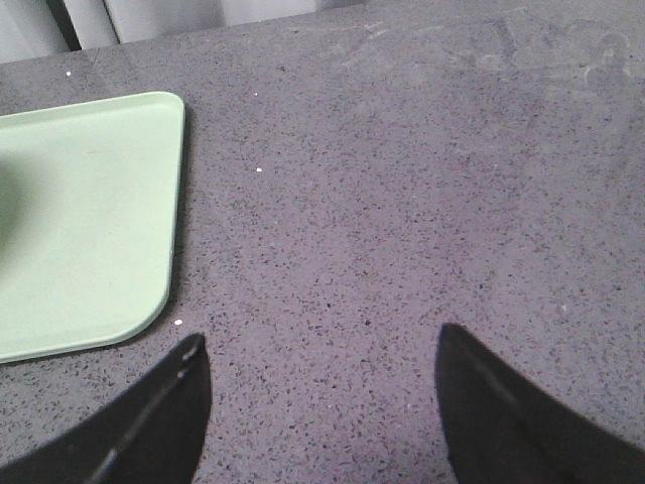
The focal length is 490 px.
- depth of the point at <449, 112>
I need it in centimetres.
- approx. 42.3 centimetres
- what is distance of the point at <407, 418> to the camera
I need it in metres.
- approx. 0.257 metres
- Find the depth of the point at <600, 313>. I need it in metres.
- approx. 0.285 metres
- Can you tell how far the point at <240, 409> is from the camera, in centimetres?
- approx. 26.9 centimetres
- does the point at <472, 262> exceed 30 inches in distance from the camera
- no
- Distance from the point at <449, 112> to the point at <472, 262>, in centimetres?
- approx. 16.1 centimetres
